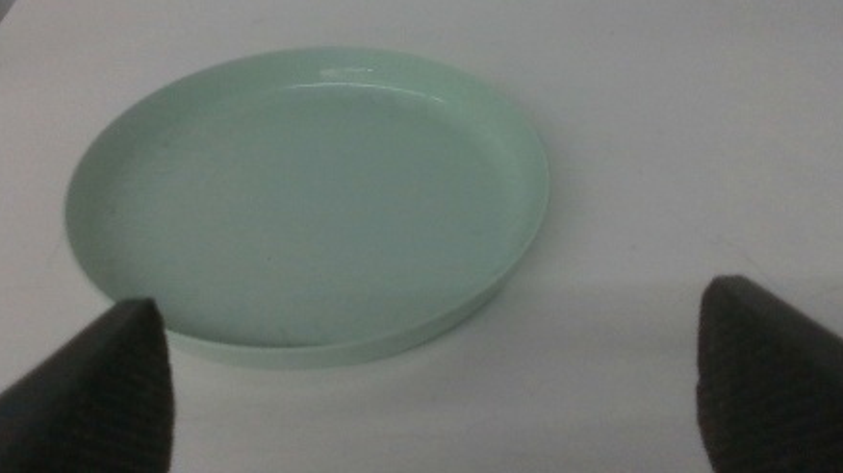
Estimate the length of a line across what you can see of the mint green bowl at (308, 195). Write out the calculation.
True size: about 17.5 cm
Edges: (66, 207), (543, 207)
Apparent size = 543 - 66 = 477 px
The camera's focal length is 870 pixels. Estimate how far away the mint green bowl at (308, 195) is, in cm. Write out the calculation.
Depth = focal length * true size / apparent size = 870 * 17.5 / 477 = 31.9 cm
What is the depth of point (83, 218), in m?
0.33
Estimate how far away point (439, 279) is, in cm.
30.5
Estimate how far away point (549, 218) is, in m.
0.33
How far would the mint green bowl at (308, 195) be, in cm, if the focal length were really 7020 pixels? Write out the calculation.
Depth = focal length * true size / apparent size = 7020 * 17.5 / 477 = 257.5 cm
